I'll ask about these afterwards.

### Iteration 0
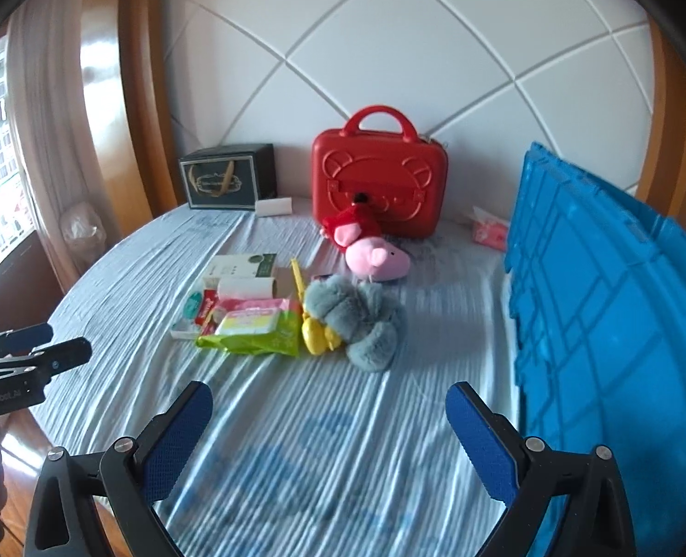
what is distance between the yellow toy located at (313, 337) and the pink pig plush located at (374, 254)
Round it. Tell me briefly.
approx 7 inches

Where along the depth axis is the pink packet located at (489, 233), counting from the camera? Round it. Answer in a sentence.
It's about 25 inches away.


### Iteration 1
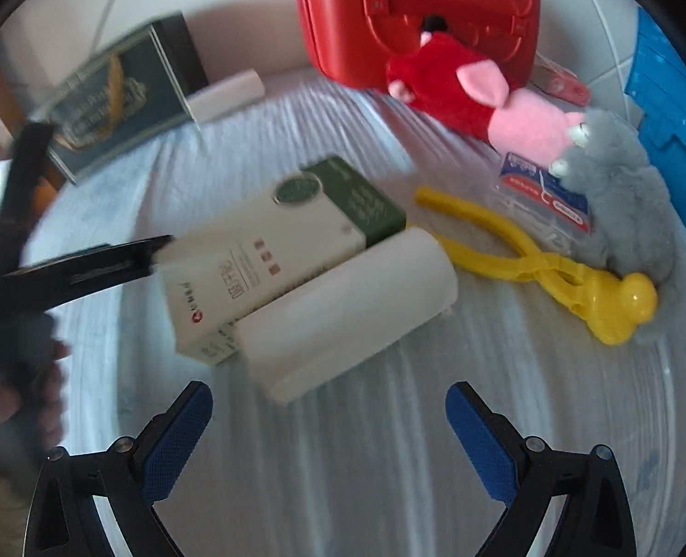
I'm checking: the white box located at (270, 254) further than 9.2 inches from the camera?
nope


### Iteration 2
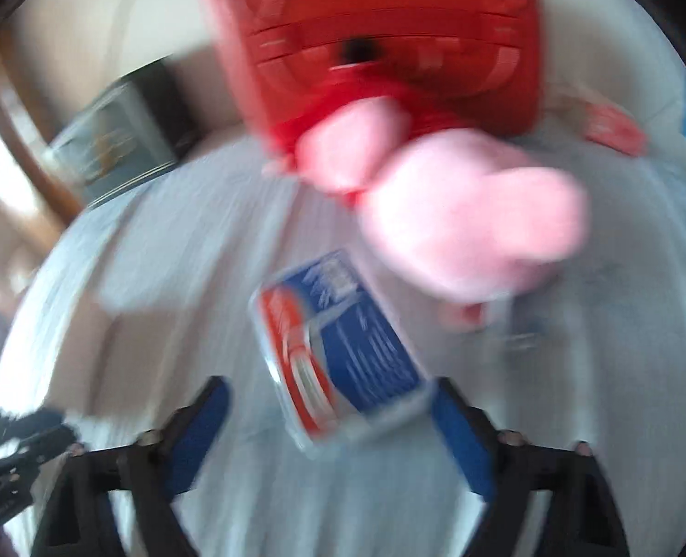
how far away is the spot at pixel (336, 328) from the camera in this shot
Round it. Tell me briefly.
About 3 inches.

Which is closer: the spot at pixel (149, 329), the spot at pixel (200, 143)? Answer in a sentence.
The spot at pixel (149, 329) is closer.


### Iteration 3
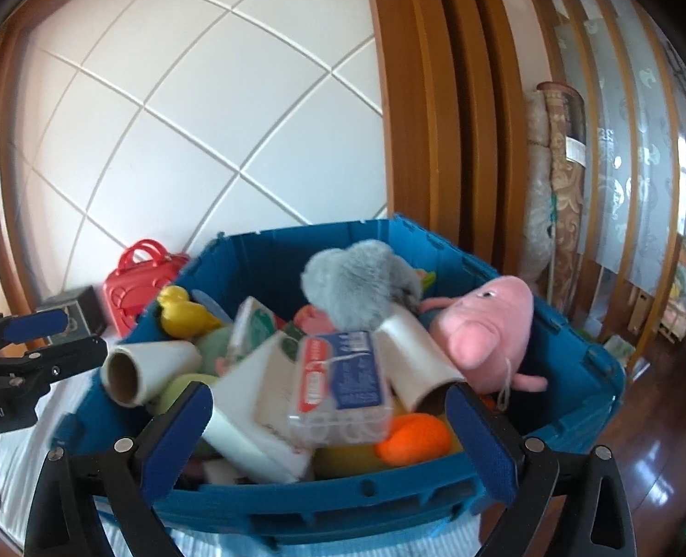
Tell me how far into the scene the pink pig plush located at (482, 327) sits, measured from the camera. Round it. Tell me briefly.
7 inches.

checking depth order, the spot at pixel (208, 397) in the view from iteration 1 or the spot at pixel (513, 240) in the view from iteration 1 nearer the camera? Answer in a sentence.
The closer one is the spot at pixel (208, 397) in the view from iteration 1.

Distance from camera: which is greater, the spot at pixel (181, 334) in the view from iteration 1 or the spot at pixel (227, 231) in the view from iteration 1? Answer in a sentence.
My answer is the spot at pixel (227, 231) in the view from iteration 1.

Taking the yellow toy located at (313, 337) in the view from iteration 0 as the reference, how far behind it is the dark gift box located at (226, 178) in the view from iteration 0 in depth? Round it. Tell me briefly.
Approximately 12 inches.

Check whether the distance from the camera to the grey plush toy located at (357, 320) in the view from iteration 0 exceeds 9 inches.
yep

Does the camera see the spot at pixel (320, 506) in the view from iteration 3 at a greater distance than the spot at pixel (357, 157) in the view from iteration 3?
nope

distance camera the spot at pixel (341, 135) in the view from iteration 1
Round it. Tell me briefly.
Approximately 10 inches.

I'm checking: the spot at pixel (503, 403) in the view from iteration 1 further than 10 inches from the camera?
nope

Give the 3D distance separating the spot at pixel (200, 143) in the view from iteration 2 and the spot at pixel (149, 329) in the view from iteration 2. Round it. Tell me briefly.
Straight line: 12 inches.

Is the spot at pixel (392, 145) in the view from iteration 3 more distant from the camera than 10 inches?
yep

